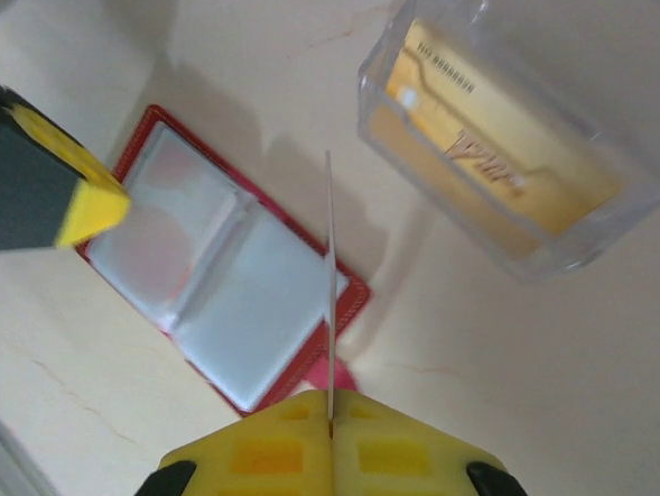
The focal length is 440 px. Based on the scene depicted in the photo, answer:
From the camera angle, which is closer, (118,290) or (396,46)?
(396,46)

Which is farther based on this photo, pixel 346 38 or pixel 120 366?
pixel 120 366

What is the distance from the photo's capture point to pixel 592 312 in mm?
182

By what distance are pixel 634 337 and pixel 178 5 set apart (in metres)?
0.267

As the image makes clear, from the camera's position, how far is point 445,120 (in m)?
0.165

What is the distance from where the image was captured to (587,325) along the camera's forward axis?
183 millimetres

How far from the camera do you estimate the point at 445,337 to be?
20.2cm

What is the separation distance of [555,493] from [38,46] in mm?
367

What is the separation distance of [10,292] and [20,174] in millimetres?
164

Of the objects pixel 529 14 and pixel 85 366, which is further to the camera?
pixel 85 366

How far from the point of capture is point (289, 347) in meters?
0.218

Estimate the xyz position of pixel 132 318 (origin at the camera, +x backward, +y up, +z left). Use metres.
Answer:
(-0.262, -0.042, 0.119)

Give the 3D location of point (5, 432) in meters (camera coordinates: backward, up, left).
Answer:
(-0.307, -0.132, 0.233)

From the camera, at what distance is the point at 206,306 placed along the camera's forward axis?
0.233m

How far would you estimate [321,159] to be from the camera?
0.214 metres

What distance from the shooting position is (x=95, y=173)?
0.208 m
